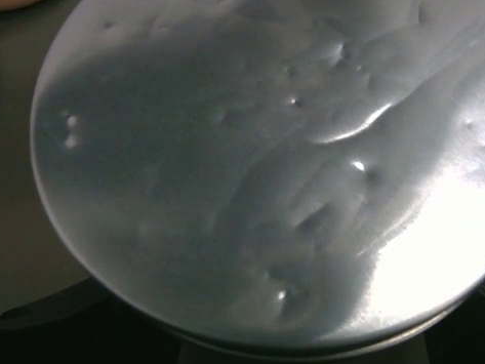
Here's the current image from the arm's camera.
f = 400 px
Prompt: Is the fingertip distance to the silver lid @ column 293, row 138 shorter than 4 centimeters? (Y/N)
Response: N

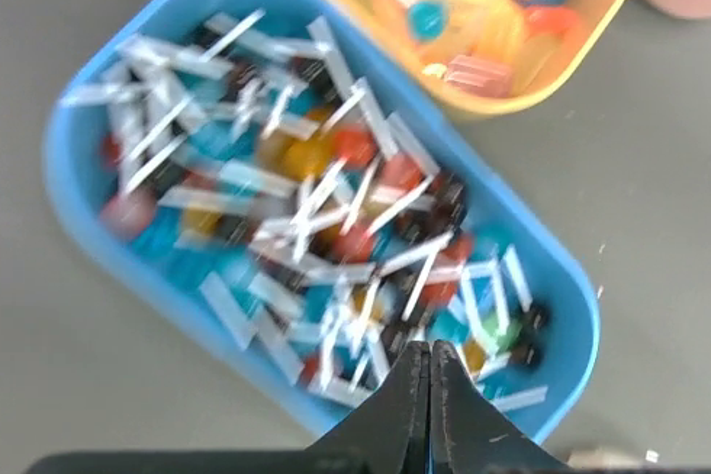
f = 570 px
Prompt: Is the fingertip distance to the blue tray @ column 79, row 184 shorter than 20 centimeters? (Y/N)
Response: Y

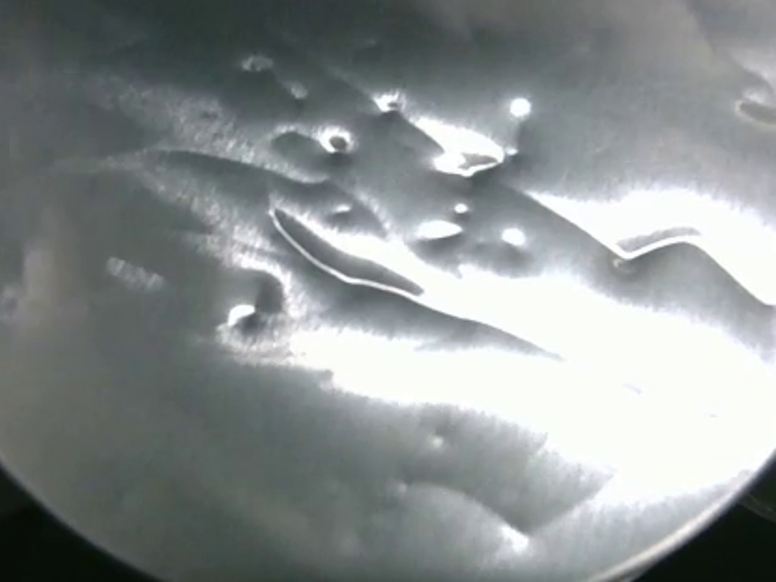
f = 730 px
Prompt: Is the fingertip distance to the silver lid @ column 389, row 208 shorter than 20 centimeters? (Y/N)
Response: Y

